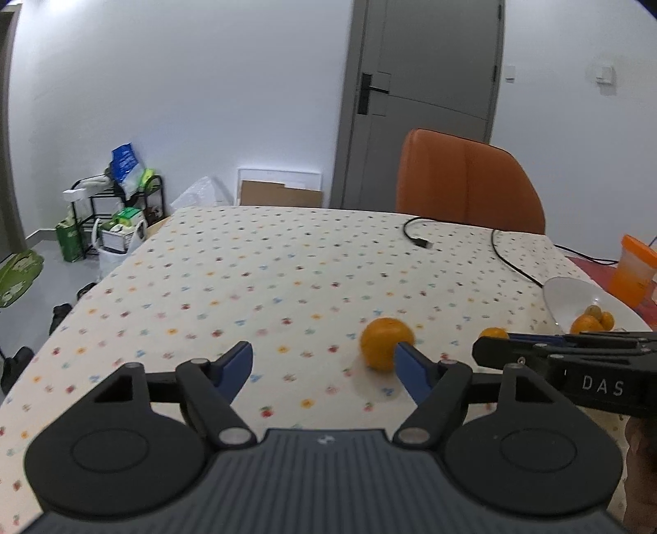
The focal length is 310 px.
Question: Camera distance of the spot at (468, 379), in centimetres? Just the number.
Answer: 8.4

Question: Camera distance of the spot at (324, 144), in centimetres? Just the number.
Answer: 155.2

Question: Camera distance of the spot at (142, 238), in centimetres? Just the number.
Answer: 138.2

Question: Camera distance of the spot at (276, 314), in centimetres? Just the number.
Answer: 25.3

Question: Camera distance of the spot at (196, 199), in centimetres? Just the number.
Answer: 144.2

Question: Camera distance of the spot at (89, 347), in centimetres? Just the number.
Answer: 18.1

